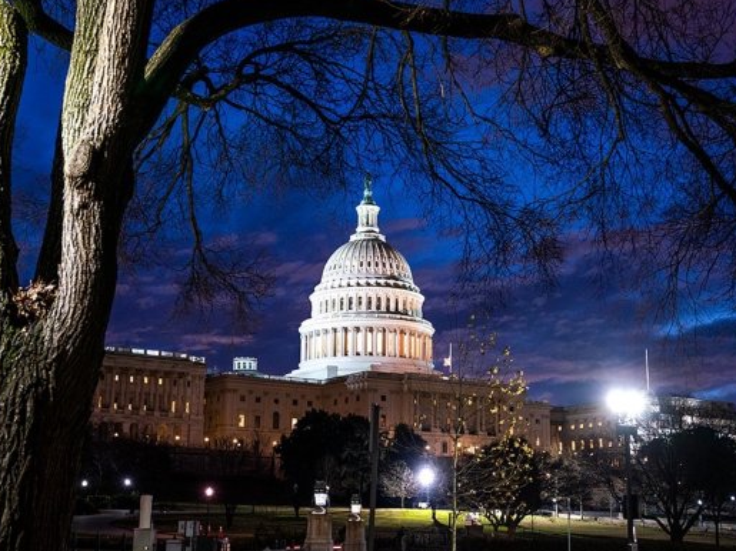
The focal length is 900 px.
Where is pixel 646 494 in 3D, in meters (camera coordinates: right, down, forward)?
(15.34, 12.07, 49.47)

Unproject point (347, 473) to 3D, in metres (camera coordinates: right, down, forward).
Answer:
(-1.76, 17.37, 78.81)

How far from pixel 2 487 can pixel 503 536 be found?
44405mm

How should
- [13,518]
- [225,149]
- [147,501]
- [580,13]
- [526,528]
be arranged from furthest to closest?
[526,528] > [147,501] > [225,149] > [580,13] > [13,518]

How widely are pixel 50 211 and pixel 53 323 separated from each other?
882mm

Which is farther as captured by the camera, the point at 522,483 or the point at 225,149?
the point at 522,483

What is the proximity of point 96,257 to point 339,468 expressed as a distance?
75.8m

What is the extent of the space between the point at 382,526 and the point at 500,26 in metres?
47.5

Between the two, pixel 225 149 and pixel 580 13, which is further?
pixel 225 149

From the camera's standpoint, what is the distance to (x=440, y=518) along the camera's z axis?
6070cm

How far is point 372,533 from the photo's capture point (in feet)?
37.9

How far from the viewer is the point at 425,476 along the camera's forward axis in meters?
41.5

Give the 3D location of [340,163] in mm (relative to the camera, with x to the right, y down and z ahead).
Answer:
(-276, -1139, 9117)

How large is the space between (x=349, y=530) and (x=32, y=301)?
84.1 ft

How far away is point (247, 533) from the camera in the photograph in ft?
142

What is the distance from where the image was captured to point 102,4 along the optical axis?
5141 mm

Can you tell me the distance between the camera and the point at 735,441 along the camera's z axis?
62.4 meters

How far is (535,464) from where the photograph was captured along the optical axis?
65029 millimetres

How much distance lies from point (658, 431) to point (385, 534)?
26.5 m

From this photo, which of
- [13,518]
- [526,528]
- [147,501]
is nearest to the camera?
[13,518]

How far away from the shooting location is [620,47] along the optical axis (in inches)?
251

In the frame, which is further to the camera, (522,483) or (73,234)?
(522,483)

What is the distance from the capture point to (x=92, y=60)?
5.14 m
